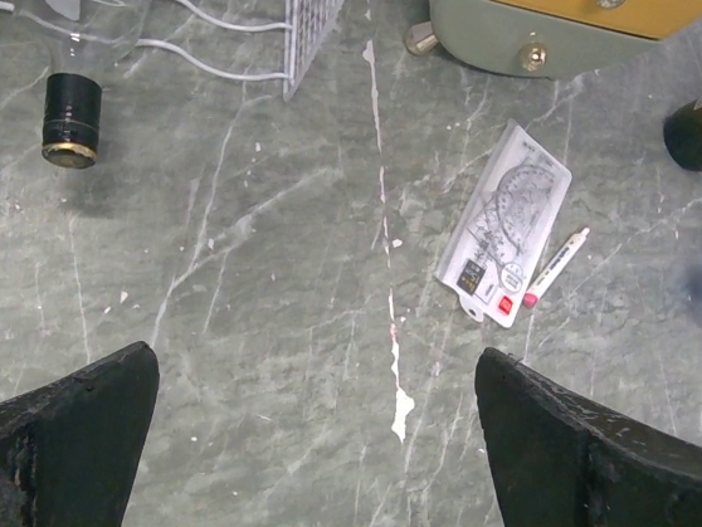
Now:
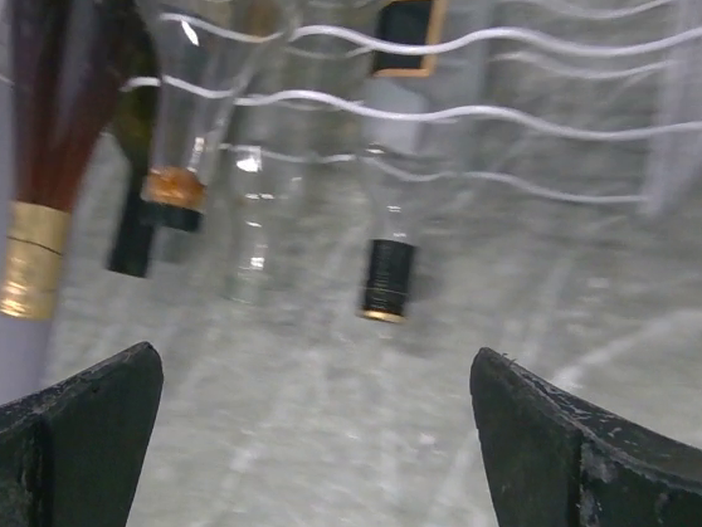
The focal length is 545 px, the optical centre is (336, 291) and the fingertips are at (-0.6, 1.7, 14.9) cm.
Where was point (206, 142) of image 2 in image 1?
out of view
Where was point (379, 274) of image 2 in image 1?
[64, 107]
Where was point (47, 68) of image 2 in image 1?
out of view
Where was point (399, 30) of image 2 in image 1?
out of view
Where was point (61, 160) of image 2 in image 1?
out of view
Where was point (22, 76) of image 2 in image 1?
out of view
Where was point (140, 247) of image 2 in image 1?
out of view
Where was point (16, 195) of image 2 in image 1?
out of view
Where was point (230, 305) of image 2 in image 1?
out of view
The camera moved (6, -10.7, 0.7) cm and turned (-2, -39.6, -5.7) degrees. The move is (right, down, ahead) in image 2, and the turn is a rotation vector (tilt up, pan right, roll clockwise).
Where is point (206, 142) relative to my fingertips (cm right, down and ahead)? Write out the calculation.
In image 1: out of view, so can't triangulate
Estimated depth ≈ 26.4 cm
Right of the camera = (x − centre x) × depth ÷ focal length = (206 − 336) × 26.4 ÷ 545 = -6.3 cm
Down from the camera = (y − centre y) × depth ÷ focal length = (142 − 291) × 26.4 ÷ 545 = -7.2 cm
Offset = (right, down, depth) − fingertips = (-6.3, -7.2, 26.4) − (-0.6, 1.7, 14.9) = (-5.7, -8.9, 11.5) cm
Between the fingers? no
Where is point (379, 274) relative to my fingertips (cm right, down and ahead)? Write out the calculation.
In image 1: (64, 107)
Lens distortion: small
Corrected for the turn = (64, 107) rotated by (2, 39.6, 5.7) degrees = (481, 93)
Parallax in y = 93 − 274 = -181 px
Pixels from centre = 93 − 291 = -198 px
Depth = (focal length × move down − pixels from centre × move ahead) ÷ parallax = (545 × (-10.7) − (-198) × 0.7) ÷ (-181) = (-5831.5 − (-138.6)) ÷ (-181) = -5692.9 ÷ (-181) = 31.5 cm
Right of the camera = (x − centre x) × depth ÷ focal length = (379 − 336) × 31.5 ÷ 545 = 2.5 cm
Down from the camera = (y − centre y) × depth ÷ focal length = (274 − 291) × 31.5 ÷ 545 = -1.0 cm
Offset = (right, down, depth) − fingertips = (2.5, -1.0, 31.5) − (-0.6, 1.7, 14.9) = (3.1, -2.7, 16.6) cm
Between the fingers? no
